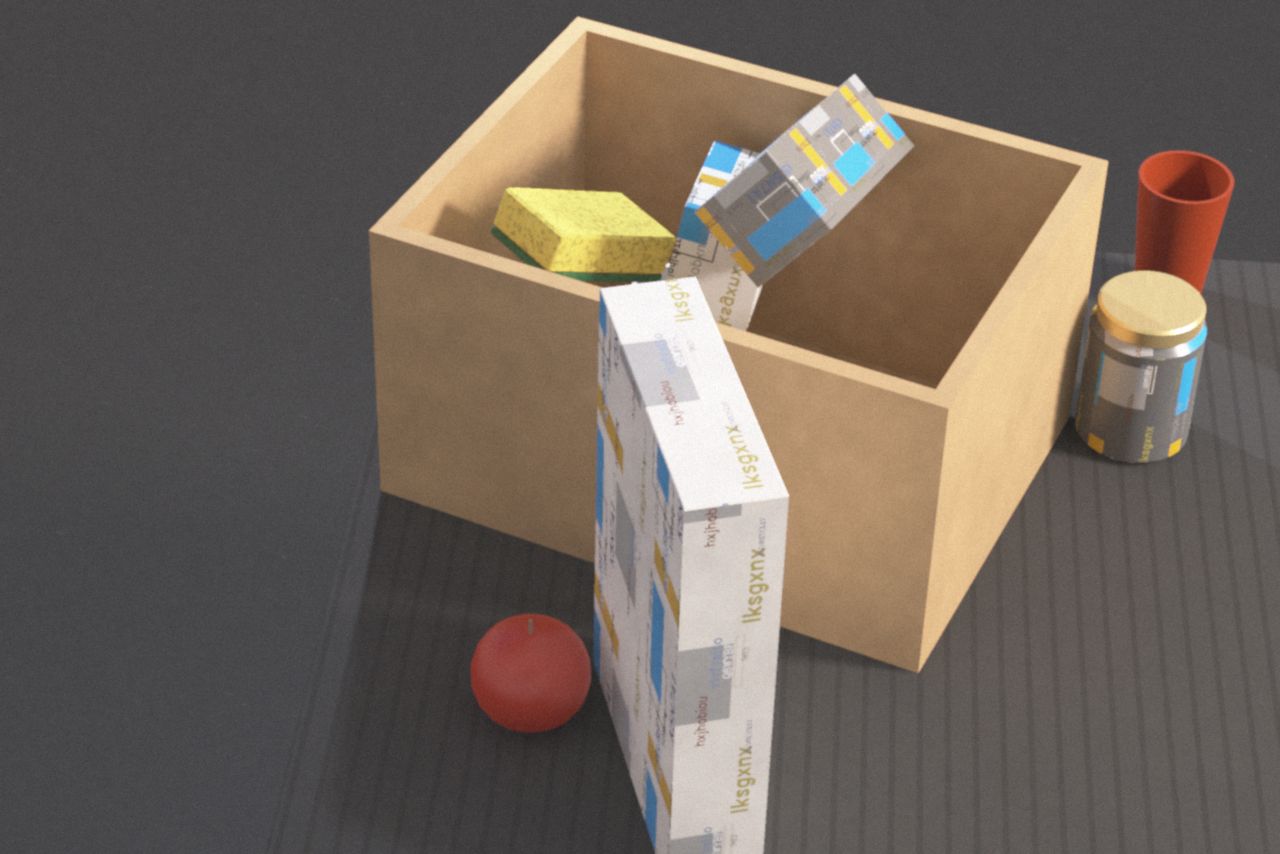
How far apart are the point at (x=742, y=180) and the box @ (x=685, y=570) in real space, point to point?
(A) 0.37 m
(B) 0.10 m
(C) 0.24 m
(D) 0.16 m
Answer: A
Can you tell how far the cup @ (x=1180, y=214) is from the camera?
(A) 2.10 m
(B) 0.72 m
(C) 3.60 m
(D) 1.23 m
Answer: A
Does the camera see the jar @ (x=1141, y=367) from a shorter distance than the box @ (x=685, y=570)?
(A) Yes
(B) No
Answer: B
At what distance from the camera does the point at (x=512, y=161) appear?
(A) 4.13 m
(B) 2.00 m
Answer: B
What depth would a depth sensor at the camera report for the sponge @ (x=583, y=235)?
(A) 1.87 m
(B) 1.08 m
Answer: A
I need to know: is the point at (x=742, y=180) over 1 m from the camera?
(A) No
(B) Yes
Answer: B
